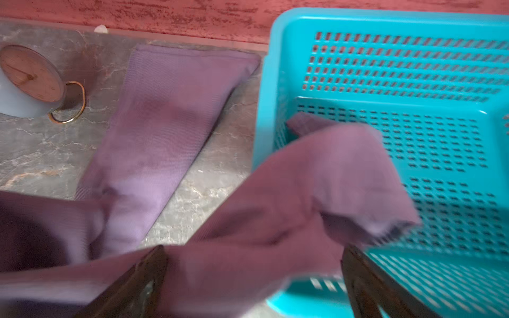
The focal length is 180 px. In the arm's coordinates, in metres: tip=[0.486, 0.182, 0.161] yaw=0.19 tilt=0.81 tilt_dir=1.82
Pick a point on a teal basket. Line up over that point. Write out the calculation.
Teal basket: at (413, 82)
Where the gripper would land: (257, 236)
Offset right in the image ≈ 0.213 m
Offset up in the image ≈ 0.180 m
Image right, in the arm's axes = (cos(yaw), sin(yaw)) = (cos(0.19), sin(0.19)) = (0.982, 0.189)
Image up, in the arm's axes = (-sin(yaw), cos(yaw)) = (-0.189, 0.982)
Move = offset right × image right + offset up × image up = 0.213 × (0.982, 0.189) + 0.180 × (-0.189, 0.982) = (0.175, 0.217) m
Target = tip + move = (0.486, 0.182) + (0.175, 0.217) = (0.661, 0.399) m
Distance to move = √(0.175² + 0.217²) = 0.279 m
Lined up before the move (within 0.02 m)? 0.279 ≥ 0.02, so no
